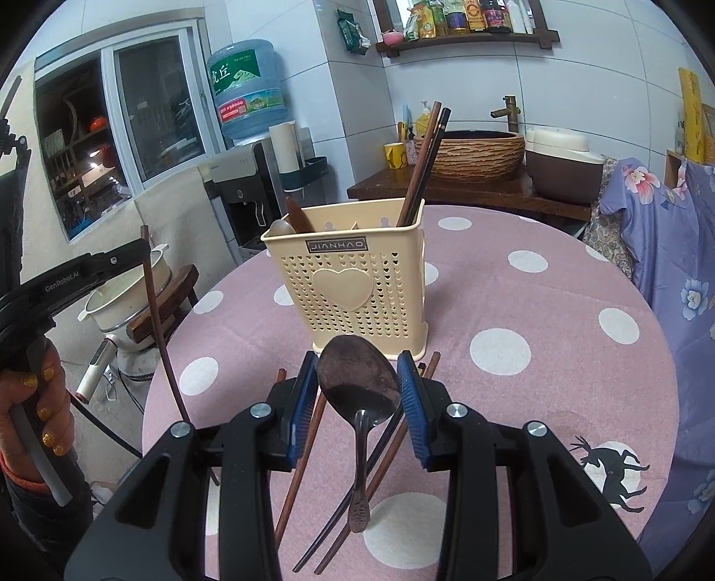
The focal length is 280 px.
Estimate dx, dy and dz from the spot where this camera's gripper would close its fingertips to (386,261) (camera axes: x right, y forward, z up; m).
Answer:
(0.022, 0.088, 0.058)

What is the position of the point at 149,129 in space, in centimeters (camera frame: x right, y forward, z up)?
(-83.0, 71.5, 63.6)

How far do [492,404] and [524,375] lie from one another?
49 mm

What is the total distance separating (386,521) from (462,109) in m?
1.26

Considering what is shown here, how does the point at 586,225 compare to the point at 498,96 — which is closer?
the point at 586,225

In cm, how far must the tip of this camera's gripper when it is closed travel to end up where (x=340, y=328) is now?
15.9

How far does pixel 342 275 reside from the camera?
0.24m

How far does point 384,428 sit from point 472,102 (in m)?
1.19

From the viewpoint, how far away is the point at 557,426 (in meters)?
0.18

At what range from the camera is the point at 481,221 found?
0.52 meters

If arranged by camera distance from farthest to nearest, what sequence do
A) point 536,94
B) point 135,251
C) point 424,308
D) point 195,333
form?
1. point 536,94
2. point 195,333
3. point 424,308
4. point 135,251

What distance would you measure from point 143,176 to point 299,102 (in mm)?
668

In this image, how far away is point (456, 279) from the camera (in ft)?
1.26

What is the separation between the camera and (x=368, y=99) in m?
0.92

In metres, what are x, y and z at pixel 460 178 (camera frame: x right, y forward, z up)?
(0.307, 0.738, 0.330)

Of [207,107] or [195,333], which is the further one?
[207,107]

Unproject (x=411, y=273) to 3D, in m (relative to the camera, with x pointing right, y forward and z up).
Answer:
(0.043, 0.218, 0.012)

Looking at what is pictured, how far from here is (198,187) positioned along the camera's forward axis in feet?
3.01

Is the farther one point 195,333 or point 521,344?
point 195,333

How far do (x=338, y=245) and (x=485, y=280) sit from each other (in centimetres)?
25.1

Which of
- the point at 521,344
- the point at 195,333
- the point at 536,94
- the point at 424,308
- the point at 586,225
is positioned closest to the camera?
the point at 521,344

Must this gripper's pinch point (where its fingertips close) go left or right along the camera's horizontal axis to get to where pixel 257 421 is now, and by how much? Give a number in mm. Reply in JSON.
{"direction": "left", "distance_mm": 31}

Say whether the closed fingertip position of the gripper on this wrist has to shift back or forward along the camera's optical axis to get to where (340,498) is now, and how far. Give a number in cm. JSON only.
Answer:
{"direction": "forward", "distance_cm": 4.8}

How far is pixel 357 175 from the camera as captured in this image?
38.08 inches

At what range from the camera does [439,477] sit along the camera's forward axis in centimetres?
17.7

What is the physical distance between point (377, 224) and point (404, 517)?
0.875 feet

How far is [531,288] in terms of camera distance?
33.1 centimetres
